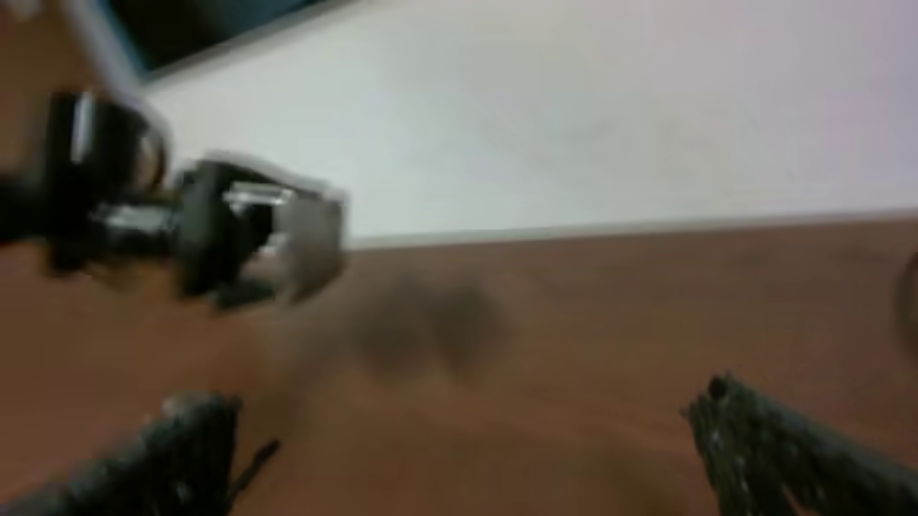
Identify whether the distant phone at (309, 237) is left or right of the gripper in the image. Left
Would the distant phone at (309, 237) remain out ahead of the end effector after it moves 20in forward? No
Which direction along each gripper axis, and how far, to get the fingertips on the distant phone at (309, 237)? Left 4.4in, down 2.5in, forward 10.0in
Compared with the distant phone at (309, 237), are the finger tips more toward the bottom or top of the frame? Bottom
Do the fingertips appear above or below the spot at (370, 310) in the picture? Below
